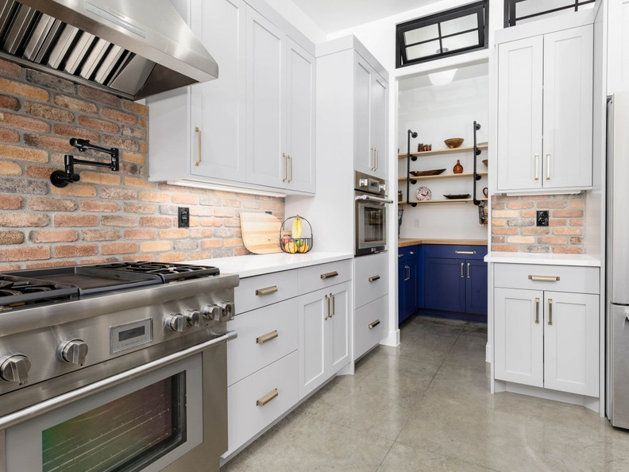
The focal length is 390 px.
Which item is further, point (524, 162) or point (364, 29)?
point (364, 29)

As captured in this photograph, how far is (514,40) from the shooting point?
9.16 feet

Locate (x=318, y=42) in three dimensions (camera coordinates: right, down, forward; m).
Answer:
(0.03, -1.89, 3.76)

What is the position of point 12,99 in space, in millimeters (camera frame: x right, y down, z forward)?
(-1192, -538, 1518)

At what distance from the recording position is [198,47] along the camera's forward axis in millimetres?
1594

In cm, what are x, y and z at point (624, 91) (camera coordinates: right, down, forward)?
(170, -79, 213)

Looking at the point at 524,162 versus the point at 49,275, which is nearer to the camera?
the point at 49,275

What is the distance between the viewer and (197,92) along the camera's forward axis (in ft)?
6.30

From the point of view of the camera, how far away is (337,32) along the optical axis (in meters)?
3.88

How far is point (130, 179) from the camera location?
197cm

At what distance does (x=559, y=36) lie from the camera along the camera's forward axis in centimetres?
265

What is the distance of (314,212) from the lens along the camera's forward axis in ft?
10.1

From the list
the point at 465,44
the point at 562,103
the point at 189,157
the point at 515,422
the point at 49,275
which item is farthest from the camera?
the point at 465,44

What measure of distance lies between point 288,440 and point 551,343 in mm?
1714

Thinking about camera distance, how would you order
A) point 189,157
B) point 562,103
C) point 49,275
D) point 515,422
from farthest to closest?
1. point 562,103
2. point 515,422
3. point 189,157
4. point 49,275

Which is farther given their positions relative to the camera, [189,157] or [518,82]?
[518,82]

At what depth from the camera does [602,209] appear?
2286 millimetres

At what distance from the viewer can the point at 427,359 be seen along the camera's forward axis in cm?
326

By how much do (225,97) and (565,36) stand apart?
2.34 metres

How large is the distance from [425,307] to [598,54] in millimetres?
3084

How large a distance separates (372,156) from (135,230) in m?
2.03

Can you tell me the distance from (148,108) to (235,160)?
52 cm

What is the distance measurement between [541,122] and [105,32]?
2.73 metres
